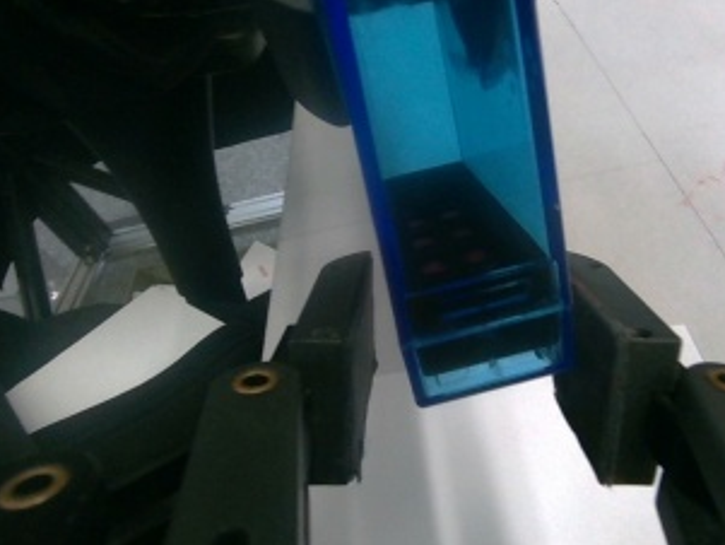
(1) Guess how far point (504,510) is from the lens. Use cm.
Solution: 16.4
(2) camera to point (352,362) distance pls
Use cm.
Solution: 7.5
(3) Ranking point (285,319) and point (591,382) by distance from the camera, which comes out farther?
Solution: point (285,319)
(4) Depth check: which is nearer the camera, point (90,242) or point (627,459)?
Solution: point (627,459)
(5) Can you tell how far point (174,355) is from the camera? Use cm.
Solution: 28.6
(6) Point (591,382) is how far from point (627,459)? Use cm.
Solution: 1.2
